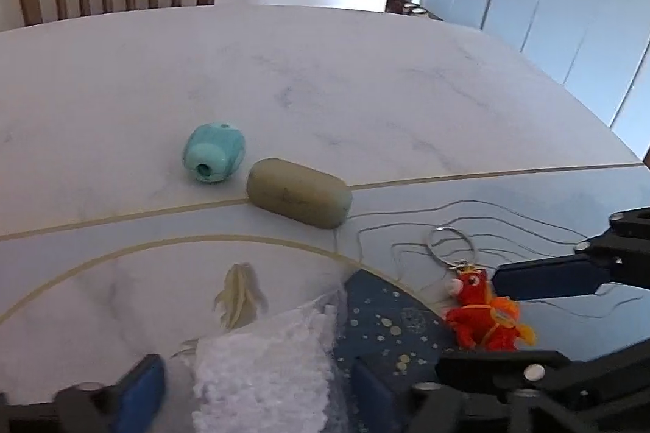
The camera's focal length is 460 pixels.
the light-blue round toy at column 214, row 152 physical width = 3cm.
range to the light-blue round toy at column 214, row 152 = 23cm.
